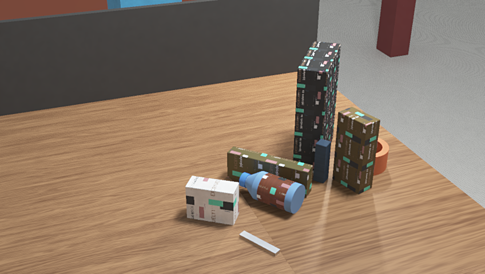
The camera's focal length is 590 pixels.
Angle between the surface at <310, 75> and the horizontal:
90°
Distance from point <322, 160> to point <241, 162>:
17cm
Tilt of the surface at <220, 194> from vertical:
1°
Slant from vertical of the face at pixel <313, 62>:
90°
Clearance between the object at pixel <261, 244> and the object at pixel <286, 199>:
9cm
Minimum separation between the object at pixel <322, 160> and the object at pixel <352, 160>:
1cm
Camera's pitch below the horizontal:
29°
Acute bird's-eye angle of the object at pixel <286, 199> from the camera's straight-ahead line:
57°
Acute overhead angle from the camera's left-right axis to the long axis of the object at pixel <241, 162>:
26°
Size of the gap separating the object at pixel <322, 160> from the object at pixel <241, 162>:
4cm
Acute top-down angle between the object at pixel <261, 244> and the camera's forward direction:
50°
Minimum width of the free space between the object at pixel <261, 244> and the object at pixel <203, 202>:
3cm
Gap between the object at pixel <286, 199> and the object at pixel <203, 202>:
4cm
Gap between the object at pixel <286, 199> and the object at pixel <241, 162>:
1cm
